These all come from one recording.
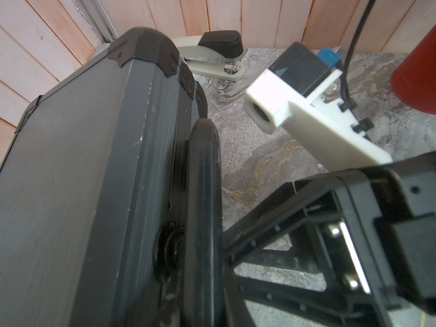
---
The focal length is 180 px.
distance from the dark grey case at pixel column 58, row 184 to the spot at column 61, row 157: 2.2cm.
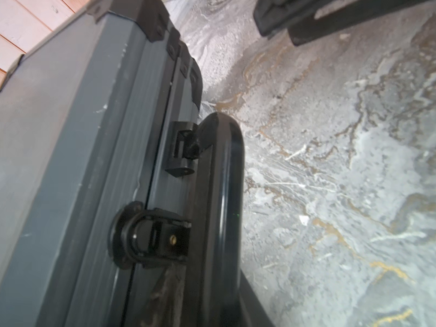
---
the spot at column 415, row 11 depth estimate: 14.4cm.
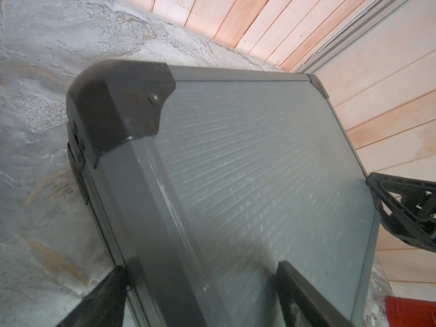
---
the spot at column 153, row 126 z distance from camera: 7.8cm.
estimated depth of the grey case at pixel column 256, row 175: 11.3cm.
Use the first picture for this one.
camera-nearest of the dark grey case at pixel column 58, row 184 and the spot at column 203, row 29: The dark grey case at pixel column 58, row 184.
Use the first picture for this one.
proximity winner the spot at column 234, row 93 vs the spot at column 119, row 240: The spot at column 119, row 240.
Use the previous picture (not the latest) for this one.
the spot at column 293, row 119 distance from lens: 14.9cm.
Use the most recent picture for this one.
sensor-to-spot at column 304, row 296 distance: 7.2cm.
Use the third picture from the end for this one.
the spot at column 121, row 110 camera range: 9.7cm.
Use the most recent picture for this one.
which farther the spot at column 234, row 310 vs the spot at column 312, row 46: The spot at column 312, row 46.
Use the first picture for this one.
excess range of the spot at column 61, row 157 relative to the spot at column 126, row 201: 4.2cm.
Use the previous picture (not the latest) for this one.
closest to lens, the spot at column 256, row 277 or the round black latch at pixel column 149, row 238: The round black latch at pixel column 149, row 238.
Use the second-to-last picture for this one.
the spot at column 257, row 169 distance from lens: 14.6cm.
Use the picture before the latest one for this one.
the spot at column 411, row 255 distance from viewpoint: 10.1cm.
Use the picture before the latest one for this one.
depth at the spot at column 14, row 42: 30.8cm.
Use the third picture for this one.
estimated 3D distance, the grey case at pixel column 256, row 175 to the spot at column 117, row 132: 7.9cm.
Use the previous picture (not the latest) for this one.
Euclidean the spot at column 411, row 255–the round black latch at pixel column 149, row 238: 13.4cm.
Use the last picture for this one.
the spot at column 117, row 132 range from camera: 6.8cm.
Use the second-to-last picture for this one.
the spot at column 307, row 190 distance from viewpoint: 12.8cm.
